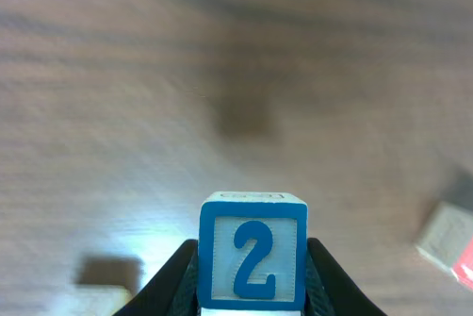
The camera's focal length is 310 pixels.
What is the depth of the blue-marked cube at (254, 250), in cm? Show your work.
Real span ≈ 2.8 cm
Edge pixels: (198, 249), (305, 252)
Apparent span = √((305 - 198)² + (252 - 249)²) = 107 px
Depth = focal length × real span / apparent span = 310 × 2.8 / 107 = 8.1 cm
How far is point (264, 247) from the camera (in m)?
0.081
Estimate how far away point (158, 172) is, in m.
0.158
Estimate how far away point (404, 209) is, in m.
0.168
